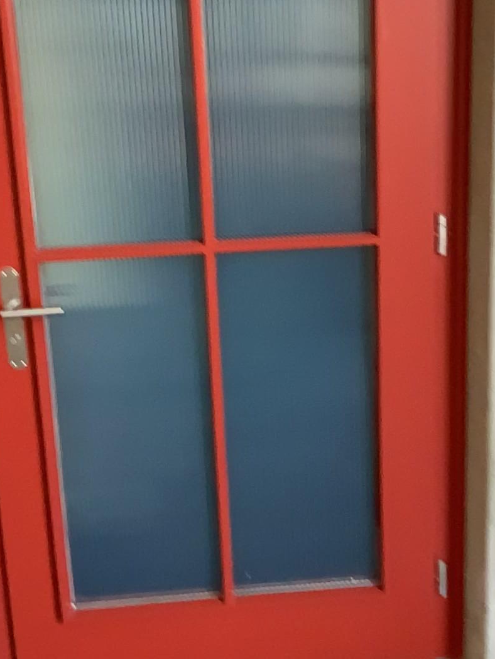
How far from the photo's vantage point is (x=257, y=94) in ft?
7.06

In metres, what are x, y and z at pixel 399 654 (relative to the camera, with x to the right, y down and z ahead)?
(0.38, 0.81, 2.54)

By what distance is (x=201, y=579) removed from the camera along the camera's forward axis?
248 centimetres

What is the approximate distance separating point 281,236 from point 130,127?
1039 millimetres

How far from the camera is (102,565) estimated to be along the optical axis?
2.48 meters

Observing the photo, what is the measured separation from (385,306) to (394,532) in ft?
1.85

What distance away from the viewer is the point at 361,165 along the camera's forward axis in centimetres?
220

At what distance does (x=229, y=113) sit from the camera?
2.16 metres

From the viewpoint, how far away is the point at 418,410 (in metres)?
2.34

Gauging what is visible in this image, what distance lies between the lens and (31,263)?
218 centimetres

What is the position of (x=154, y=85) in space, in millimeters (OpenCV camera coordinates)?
(-207, -543, 2217)

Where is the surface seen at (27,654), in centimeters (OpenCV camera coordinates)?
(-53, 79, 251)

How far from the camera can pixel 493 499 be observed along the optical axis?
2.34m

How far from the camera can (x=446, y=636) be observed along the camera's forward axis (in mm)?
2524
